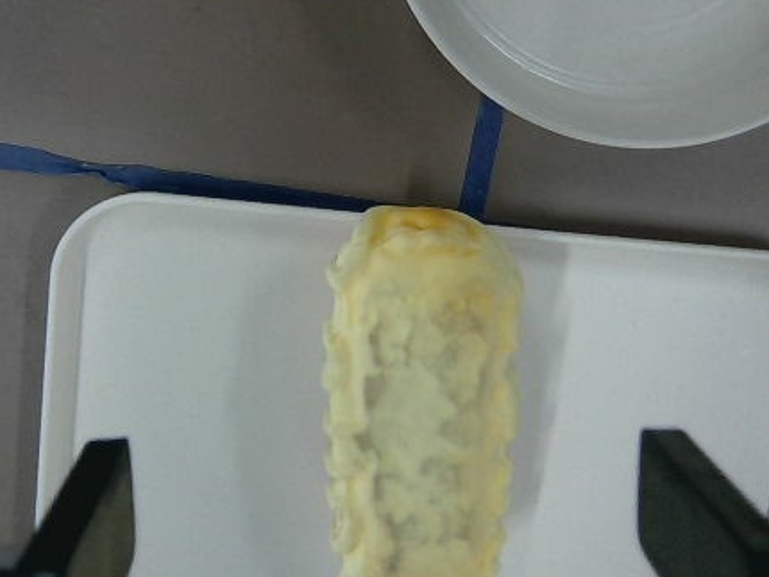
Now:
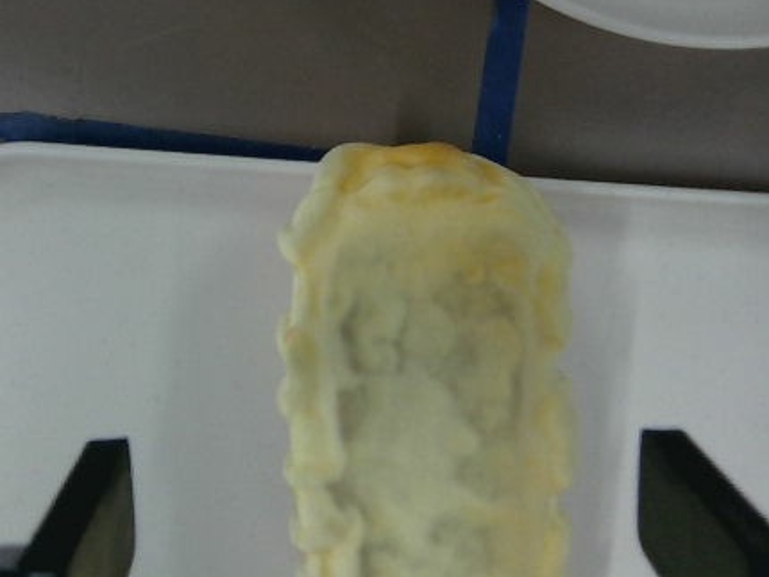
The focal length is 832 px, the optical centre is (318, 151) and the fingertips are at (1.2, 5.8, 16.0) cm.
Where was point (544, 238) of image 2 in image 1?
[506, 280]
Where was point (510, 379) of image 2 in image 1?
[478, 372]
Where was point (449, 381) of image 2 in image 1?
[438, 372]
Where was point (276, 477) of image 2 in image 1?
[313, 426]
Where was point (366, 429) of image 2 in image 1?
[382, 401]
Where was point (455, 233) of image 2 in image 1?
[447, 276]
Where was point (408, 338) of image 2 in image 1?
[413, 344]
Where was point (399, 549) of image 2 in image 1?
[400, 477]
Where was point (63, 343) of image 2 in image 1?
[163, 330]
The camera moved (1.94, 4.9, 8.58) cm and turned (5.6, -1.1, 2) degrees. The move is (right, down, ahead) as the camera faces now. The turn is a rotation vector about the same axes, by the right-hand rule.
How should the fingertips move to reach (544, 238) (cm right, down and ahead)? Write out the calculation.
In image 1: (506, 280)
Lens distortion: small
With the camera's turn undone = (506, 280) rotated by (-5.6, 1.1, -2) degrees = (533, 358)
Parallax in y = 358 - 238 = 120 px
Pixels from centre = 358 - 151 = 207 px
Depth = (focal length · move down - pixels from centre · move ahead) / parallax = (832 · 4.9 - 207 · 8.58) / 120 = (4076.8 - 1776.06) / 120 = 2300.74 / 120 = 19.2 cm
Right of the camera = (x - centre x) · depth / focal length = (544 - 318) · 19.2 / 832 = 5.2 cm
Down from the camera = (y - centre y) · depth / focal length = (238 - 151) · 19.2 / 832 = 2.0 cm
From the fingertips = (right, down, depth) - fingertips = (5.2, 2.0, 19.2) - (1.2, 5.8, 16.0) = (4.0, -3.8, 3.2) cm
Between the fingers? no
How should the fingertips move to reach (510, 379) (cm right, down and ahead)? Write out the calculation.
In image 1: (478, 372)
Lens distortion: small
With the camera's turn undone = (478, 372) rotated by (-5.6, 1.1, -2) degrees = (509, 456)
Parallax in y = 456 - 379 = 77 px
Pixels from centre = 456 - 151 = 305 px
Depth = (focal length · move down - pixels from centre · move ahead) / parallax = (832 · 4.9 - 305 · 8.58) / 77 = (4076.8 - 2616.9) / 77 = 1459.9 / 77 = 19.0 cm
Right of the camera = (x - centre x) · depth / focal length = (510 - 318) · 19.0 / 832 = 4.4 cm
Down from the camera = (y - centre y) · depth / focal length = (379 - 151) · 19.0 / 832 = 5.2 cm
From the fingertips = (right, down, depth) - fingertips = (4.4, 5.2, 19.0) - (1.2, 5.8, 16.0) = (3.2, -0.6, 3.0) cm
Between the fingers? no
